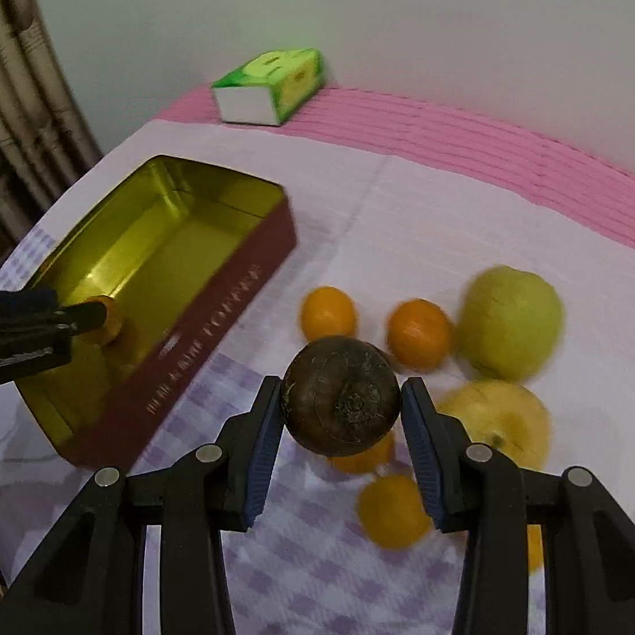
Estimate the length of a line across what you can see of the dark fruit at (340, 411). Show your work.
Real size ≈ 4.0 cm
Endpoints: (340, 336), (340, 457)
Size in pixels = 457 − 336 = 121 px
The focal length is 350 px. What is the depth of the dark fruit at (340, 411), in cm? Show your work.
Depth = focal length × real size ÷ size in pixels = 350 × 4.0 ÷ 121 = 11.6 cm
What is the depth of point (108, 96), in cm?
66.1
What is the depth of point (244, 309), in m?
0.241
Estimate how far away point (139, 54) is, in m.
0.510
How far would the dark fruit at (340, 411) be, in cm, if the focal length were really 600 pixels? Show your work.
Depth = focal length × real size ÷ size in pixels = 600 × 4.0 ÷ 121 = 19.8 cm
